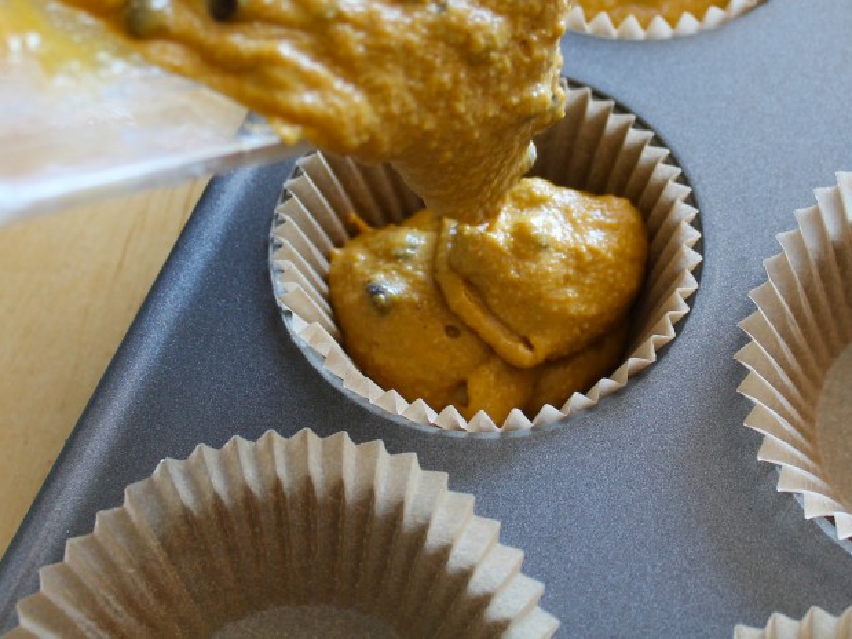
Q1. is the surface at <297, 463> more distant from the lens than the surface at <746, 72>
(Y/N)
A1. N

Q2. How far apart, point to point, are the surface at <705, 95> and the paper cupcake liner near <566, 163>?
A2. approximately 2.7 cm

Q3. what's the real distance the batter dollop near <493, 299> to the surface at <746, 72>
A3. approximately 6.2 cm

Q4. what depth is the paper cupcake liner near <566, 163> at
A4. approximately 32.5 cm

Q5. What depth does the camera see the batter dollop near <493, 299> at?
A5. approximately 29.7 cm

